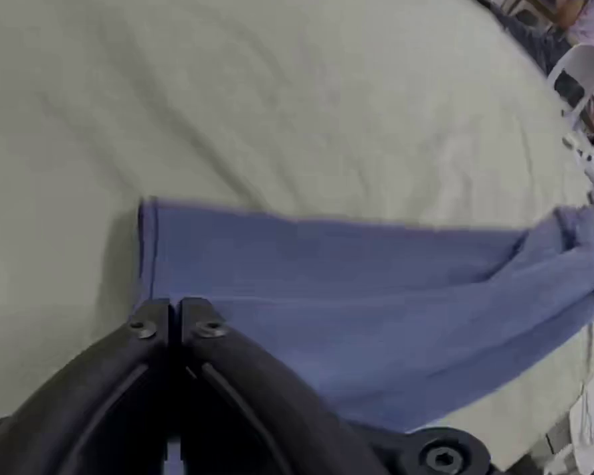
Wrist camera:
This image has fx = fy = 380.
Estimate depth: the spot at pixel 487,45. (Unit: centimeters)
82.0 cm
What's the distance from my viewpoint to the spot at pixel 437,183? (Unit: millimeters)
357 mm
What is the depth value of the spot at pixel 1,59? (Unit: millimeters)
179 mm
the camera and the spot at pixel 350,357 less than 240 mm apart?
yes
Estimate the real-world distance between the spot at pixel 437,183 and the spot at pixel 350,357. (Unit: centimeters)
22.7 cm
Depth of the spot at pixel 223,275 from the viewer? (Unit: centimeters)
17.3 cm
